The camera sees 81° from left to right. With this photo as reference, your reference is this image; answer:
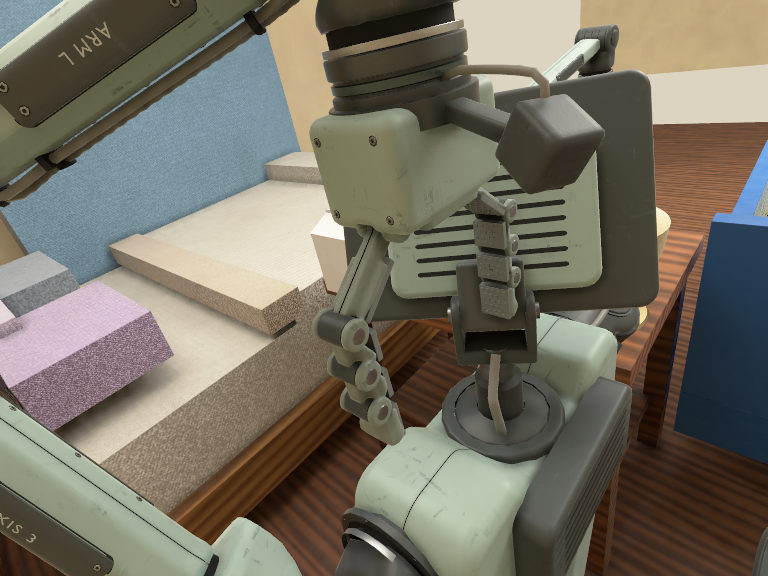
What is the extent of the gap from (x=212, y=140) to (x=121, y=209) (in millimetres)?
619

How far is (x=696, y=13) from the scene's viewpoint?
6006mm

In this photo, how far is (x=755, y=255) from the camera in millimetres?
991

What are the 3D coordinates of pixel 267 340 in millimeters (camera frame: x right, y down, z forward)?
(-376, 169, 1458)

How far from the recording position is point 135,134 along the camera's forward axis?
223.4 cm

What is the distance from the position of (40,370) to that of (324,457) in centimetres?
99.5

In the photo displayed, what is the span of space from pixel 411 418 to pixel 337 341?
1414mm

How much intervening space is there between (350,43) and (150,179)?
249.9 cm

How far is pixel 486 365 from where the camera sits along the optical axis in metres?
0.35

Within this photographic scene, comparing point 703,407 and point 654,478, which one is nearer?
point 703,407

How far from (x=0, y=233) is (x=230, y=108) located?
4.210 feet

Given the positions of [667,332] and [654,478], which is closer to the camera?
[667,332]

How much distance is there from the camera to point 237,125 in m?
2.62

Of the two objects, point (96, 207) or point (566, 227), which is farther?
point (96, 207)

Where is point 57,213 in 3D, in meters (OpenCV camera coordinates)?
(-1.492, -0.340, 2.065)

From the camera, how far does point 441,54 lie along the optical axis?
0.18 metres

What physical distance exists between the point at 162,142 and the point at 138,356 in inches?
59.05

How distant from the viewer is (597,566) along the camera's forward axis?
3.946 ft

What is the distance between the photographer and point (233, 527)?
0.30m

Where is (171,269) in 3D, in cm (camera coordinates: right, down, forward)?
(-85.5, -7.4, 181.8)

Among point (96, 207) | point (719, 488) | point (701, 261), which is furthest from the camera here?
point (701, 261)

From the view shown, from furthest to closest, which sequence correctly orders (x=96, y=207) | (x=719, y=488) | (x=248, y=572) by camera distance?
(x=96, y=207) > (x=719, y=488) > (x=248, y=572)

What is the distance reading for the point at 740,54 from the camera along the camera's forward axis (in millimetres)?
5924
